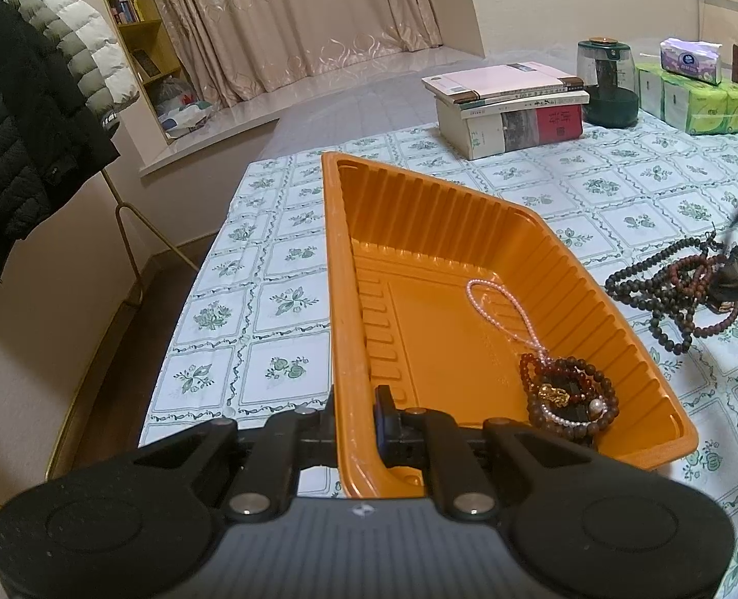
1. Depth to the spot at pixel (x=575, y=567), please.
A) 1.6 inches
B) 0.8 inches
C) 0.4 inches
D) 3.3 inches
A
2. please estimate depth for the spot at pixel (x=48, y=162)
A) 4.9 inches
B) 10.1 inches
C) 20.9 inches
C
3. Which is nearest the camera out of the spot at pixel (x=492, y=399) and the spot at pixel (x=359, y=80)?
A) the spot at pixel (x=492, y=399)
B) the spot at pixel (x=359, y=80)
A
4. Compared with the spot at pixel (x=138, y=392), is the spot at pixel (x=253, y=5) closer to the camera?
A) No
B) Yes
A
